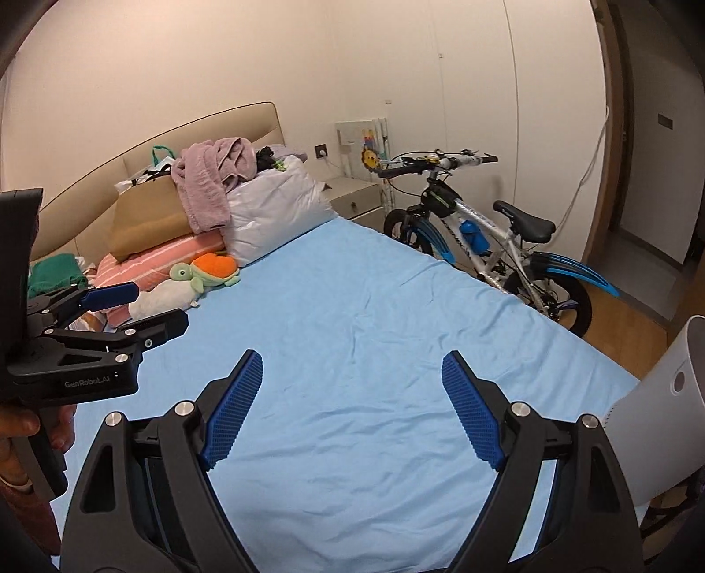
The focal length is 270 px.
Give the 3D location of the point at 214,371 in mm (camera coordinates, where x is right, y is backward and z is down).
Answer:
(-346, -593, 221)

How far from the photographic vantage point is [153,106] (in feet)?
2.94

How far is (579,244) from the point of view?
0.86 m

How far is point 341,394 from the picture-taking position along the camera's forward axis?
51.6 centimetres

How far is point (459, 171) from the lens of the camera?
1.24 m

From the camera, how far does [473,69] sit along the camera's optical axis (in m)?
0.84

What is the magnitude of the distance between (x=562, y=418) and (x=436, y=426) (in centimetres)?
26.7

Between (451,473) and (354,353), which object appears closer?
(451,473)

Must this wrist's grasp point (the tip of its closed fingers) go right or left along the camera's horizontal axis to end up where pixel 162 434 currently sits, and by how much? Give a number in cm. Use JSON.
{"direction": "left", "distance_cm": 6.2}

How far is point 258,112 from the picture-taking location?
4.058 feet

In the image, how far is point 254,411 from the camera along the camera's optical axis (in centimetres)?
50.0

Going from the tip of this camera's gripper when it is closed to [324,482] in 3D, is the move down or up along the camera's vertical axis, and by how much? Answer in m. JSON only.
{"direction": "down", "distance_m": 0.301}

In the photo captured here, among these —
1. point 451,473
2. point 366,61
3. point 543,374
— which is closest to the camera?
point 451,473

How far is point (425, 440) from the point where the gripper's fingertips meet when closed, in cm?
38.9

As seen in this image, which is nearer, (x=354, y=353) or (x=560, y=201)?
(x=354, y=353)

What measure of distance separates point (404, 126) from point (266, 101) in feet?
2.71

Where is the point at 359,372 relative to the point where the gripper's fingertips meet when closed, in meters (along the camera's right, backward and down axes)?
(0.014, -0.426, 0.151)

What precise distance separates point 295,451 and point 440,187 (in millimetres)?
1031

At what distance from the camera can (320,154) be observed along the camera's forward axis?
1711 millimetres

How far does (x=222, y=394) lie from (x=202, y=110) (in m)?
1.59

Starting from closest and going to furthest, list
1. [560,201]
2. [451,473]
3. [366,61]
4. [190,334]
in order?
1. [451,473]
2. [190,334]
3. [560,201]
4. [366,61]

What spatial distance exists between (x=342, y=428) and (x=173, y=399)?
1.414 feet

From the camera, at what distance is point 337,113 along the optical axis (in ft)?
5.27

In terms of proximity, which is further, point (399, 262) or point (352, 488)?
point (399, 262)

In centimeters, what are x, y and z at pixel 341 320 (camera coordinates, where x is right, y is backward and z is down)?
(-2.8, -69.1, 9.4)

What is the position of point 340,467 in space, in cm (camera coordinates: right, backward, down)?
(-2.0, -38.9, 31.7)

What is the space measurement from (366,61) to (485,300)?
5.062 ft
